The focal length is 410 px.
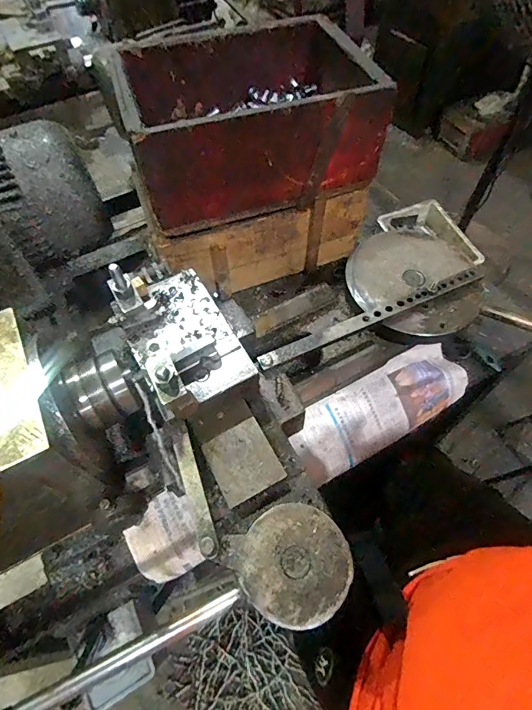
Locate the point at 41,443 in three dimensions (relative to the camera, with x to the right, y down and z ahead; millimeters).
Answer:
(-171, 67, 311)

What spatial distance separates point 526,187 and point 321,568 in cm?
220.4

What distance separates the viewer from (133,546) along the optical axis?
53.6 cm

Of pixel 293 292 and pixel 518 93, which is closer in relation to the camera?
pixel 293 292

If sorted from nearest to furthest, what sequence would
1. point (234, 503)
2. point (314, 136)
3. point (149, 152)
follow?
point (234, 503) → point (149, 152) → point (314, 136)

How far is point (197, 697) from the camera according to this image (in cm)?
102.5

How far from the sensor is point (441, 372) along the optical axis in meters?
0.636

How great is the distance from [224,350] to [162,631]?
0.887 ft

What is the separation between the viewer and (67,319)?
0.640 meters

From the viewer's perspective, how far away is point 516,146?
6.670ft

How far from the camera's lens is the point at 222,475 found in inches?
17.06

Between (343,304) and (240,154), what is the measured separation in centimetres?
25.2

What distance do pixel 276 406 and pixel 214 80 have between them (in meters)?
0.552

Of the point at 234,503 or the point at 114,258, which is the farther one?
the point at 114,258

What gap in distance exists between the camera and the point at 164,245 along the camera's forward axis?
60.4cm

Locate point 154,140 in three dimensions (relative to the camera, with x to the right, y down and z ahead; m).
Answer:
(-0.133, -0.255, 0.476)

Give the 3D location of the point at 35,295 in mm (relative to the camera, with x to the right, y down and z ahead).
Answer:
(-316, -82, 554)

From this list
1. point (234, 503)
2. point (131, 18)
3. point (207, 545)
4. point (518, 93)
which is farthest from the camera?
point (518, 93)

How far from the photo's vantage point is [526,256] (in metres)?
1.763

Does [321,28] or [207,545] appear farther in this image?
[321,28]

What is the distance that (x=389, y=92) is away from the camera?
51.7 centimetres

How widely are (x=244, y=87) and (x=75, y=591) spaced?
80.1 cm

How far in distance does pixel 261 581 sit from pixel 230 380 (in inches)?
7.60
